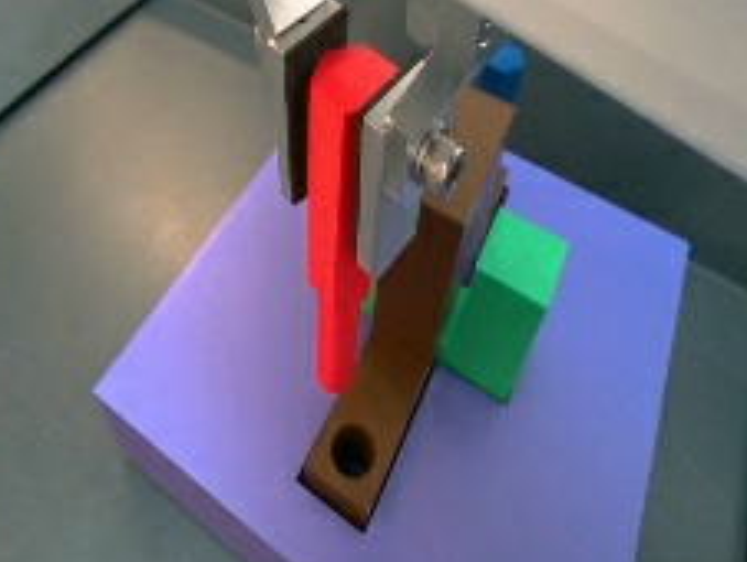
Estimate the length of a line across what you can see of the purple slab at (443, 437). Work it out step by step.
True size ≈ 24.6 cm
Edge pixels: (105, 379), (646, 473)
Size in the image = √((646 - 105)² + (473 - 379)²) = 549 px
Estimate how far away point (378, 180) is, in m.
0.121
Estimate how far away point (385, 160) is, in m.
0.117
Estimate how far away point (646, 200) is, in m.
0.356
